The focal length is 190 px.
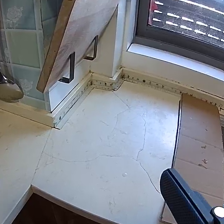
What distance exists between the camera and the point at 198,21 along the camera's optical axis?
0.711m

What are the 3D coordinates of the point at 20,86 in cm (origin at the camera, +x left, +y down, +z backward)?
(24.9, -7.1, -48.5)

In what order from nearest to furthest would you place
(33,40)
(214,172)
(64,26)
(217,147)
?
1. (64,26)
2. (33,40)
3. (214,172)
4. (217,147)

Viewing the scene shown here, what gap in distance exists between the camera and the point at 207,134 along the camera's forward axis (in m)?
0.570

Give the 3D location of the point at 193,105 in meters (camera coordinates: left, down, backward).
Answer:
(-0.307, -0.027, -0.682)

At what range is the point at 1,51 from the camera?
0.418 metres

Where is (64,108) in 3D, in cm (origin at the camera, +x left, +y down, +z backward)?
(13.9, -1.2, -56.1)

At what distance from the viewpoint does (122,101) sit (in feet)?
2.153

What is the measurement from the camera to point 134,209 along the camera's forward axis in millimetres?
376

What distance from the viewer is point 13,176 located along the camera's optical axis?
39.1cm

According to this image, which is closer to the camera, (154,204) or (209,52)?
(154,204)

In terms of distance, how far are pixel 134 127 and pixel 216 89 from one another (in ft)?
1.307

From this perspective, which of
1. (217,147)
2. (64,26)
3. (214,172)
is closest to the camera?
(64,26)

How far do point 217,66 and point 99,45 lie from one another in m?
0.514

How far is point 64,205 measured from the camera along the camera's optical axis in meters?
0.383

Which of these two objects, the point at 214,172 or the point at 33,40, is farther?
the point at 214,172

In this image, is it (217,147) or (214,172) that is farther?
(217,147)

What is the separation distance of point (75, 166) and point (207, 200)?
13.33 inches

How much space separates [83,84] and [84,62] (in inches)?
2.98

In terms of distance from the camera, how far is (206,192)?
0.410 m

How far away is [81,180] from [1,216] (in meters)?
0.197

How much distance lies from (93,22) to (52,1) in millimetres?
108

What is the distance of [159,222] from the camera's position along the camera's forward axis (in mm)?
355
